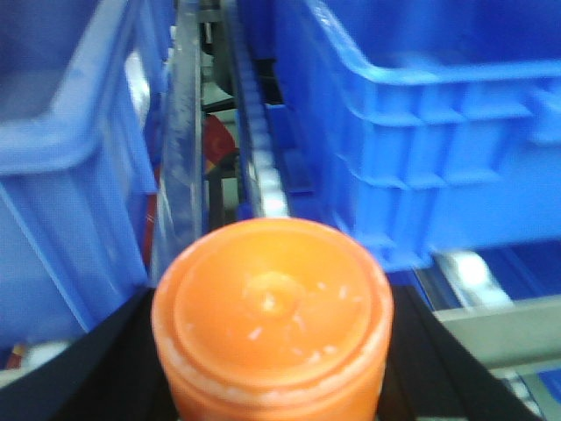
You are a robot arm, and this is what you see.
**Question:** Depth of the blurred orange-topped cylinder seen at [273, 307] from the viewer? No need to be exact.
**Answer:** approximately 0.08 metres

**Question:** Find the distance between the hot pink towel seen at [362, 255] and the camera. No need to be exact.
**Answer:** This photo doesn't show any hot pink towel.

